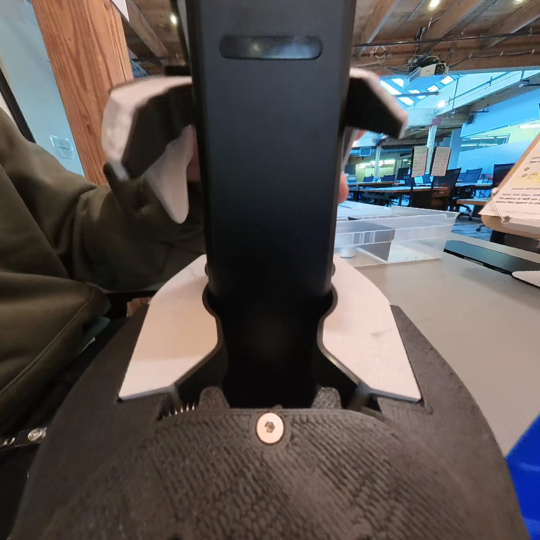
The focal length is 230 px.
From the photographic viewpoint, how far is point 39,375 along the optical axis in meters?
0.22

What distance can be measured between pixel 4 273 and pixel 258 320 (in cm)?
27.6

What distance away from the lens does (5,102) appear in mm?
611

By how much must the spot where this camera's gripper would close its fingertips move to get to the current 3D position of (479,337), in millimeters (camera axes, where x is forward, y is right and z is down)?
(113, 237, 84)

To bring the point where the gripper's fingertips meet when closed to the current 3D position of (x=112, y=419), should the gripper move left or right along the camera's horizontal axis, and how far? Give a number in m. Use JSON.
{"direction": "left", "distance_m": 0.038}

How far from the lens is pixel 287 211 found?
8.1cm

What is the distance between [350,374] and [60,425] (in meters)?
0.07

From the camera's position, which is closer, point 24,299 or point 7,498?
point 7,498

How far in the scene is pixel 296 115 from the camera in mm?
73

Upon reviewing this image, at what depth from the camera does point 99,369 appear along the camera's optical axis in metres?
0.07

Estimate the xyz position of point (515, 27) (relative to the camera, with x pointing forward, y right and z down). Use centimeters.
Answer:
(362.9, 392.6, -388.1)

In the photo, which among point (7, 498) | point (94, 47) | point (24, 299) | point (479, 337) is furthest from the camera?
point (94, 47)

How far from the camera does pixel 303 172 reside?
0.255 feet

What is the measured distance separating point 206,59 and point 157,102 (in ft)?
0.07

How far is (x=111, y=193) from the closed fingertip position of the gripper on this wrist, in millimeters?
237

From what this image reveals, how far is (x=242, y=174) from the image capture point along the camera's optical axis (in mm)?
77

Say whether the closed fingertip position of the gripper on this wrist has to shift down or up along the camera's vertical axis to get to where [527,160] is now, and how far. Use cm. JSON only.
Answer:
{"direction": "up", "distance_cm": 17.2}

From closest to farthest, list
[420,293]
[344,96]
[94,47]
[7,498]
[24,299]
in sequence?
1. [344,96]
2. [7,498]
3. [24,299]
4. [420,293]
5. [94,47]

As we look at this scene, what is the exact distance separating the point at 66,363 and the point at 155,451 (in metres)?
0.32

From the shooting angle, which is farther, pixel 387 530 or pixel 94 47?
pixel 94 47

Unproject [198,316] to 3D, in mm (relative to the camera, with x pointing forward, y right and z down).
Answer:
(84, -26, 17)

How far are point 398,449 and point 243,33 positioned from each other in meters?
0.11

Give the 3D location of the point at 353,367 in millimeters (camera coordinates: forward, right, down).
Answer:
(67, 25, 29)

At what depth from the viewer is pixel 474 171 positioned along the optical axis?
4.84m

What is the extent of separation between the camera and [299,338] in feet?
0.32

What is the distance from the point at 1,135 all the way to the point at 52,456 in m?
0.36

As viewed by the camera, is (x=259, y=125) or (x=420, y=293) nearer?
(x=259, y=125)
